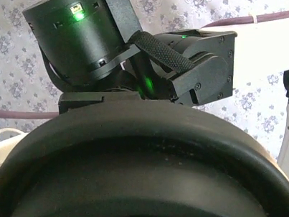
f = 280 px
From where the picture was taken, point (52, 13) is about 7.0 inches away.
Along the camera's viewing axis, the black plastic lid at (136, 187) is 2.2 inches out.
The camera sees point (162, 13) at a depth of 26.7 inches.
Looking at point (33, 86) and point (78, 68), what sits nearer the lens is point (78, 68).
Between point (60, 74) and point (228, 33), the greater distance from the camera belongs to point (228, 33).
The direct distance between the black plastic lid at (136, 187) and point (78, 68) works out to 6.1 inches.
